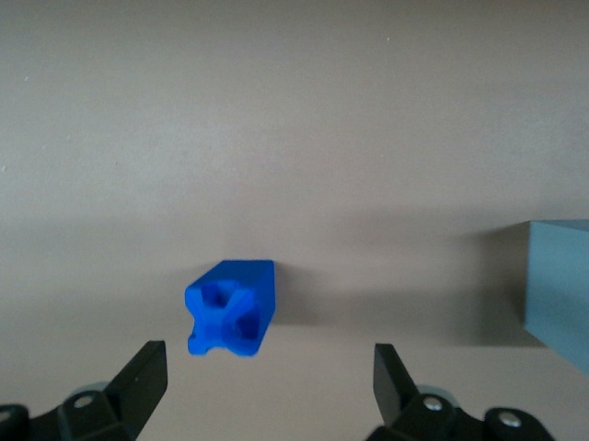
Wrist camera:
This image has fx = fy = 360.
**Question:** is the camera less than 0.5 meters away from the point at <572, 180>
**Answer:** yes

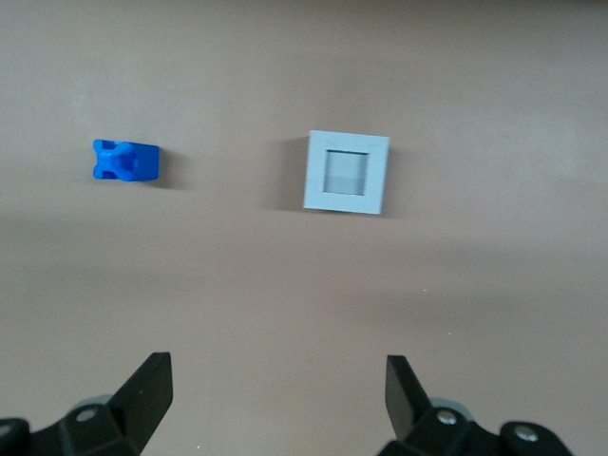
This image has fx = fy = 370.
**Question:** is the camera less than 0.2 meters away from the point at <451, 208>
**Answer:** no

